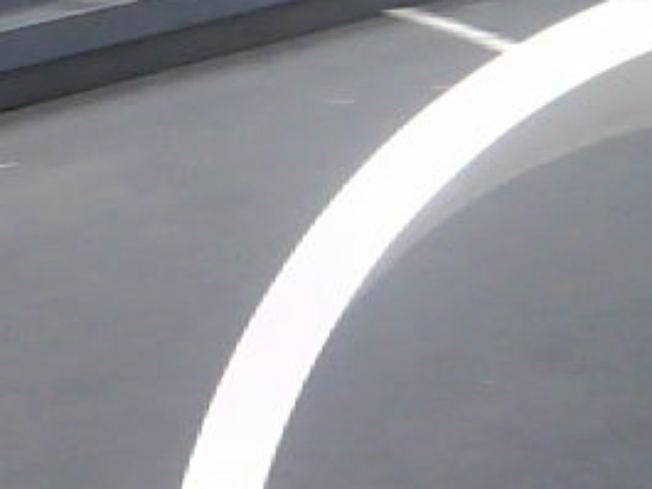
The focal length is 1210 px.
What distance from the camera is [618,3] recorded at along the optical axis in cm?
24.1

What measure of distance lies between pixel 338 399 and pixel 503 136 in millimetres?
523

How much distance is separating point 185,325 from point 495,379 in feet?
0.677

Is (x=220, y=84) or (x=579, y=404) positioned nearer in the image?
(x=579, y=404)

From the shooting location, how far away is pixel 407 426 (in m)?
0.703

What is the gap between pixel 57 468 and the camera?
0.674 m

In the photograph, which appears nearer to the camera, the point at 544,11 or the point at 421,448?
the point at 421,448

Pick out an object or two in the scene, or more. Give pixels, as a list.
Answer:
- white curved band (382, 183)

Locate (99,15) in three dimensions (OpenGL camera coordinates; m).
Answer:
(-0.223, 0.228, -1.187)

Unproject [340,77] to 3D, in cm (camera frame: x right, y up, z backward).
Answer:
(1.4, 16.6, -121.2)

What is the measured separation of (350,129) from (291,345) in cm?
86.2

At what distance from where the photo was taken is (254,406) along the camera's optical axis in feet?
0.783

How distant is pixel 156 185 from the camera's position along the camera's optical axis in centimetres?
100.0

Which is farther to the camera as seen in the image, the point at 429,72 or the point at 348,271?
the point at 429,72

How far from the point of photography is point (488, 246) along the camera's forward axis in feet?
2.932

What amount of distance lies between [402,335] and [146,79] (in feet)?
1.771

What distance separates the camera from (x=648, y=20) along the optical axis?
0.213m

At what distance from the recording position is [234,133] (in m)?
1.087
